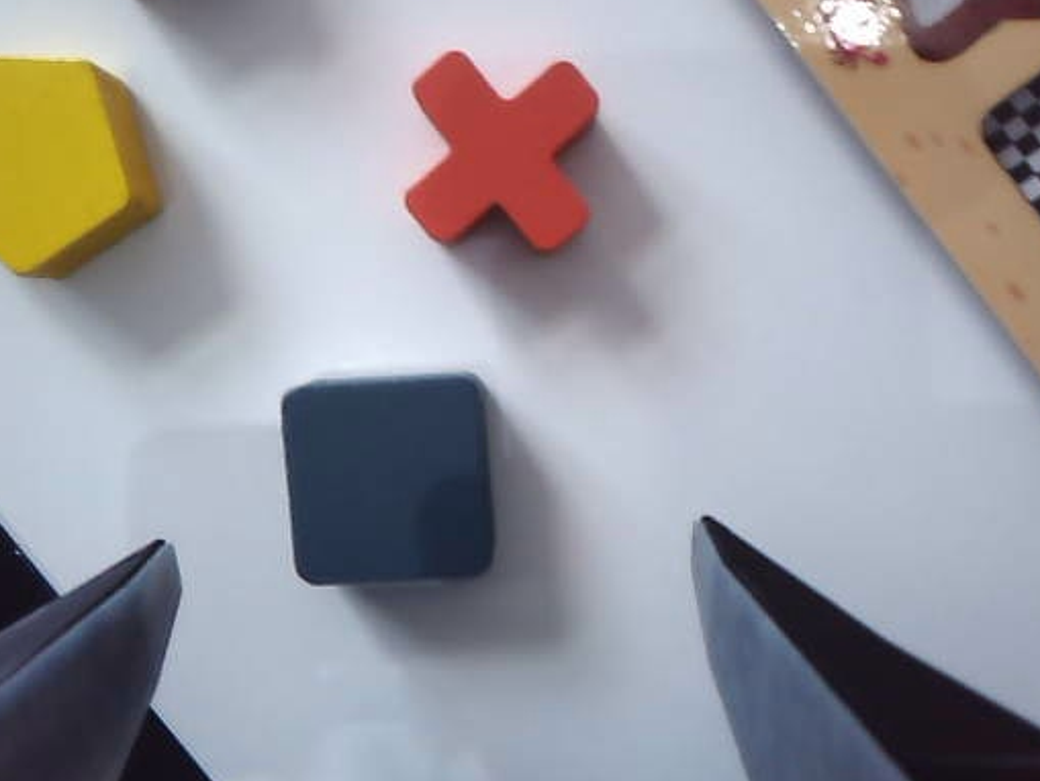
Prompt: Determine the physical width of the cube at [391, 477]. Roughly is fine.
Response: 3 cm

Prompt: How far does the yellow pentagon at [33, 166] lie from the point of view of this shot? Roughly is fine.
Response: 15 cm

